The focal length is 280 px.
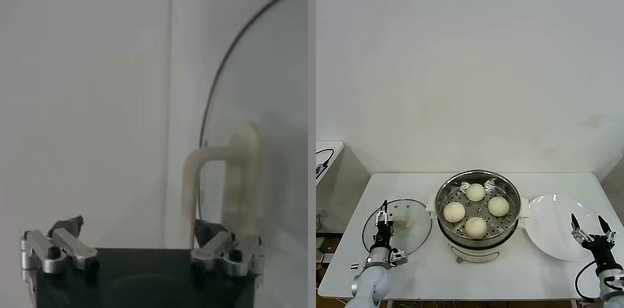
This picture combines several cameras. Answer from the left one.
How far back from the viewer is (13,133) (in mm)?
460

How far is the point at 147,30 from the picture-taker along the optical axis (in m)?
0.455

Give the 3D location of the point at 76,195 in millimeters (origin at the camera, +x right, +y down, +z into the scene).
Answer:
(-148, 79, 513)

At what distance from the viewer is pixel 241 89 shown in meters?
0.247

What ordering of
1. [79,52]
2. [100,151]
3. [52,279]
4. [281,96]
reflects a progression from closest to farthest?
[52,279], [281,96], [79,52], [100,151]

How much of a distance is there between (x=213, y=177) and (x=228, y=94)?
0.090 meters

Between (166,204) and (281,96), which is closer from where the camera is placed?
(281,96)

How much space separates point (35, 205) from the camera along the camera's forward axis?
1.654ft

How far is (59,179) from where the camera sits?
1.635ft

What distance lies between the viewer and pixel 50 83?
44.9 cm

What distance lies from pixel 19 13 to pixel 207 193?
1.277ft

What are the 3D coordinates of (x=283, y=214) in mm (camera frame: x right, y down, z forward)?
(89, 42, 199)

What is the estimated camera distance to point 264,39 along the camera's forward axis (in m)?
0.213

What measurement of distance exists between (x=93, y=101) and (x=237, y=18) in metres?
0.284

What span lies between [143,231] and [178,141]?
22.0 cm

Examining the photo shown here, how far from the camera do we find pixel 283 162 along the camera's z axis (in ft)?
0.647

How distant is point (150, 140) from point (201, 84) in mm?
188

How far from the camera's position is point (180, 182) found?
17.41 inches

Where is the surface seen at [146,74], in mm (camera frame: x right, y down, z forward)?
(-15, -137, 473)

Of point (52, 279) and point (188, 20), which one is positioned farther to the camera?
point (188, 20)

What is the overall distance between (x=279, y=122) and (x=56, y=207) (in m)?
0.435

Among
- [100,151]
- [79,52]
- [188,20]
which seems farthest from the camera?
[100,151]

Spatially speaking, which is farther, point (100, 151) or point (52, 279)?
point (100, 151)
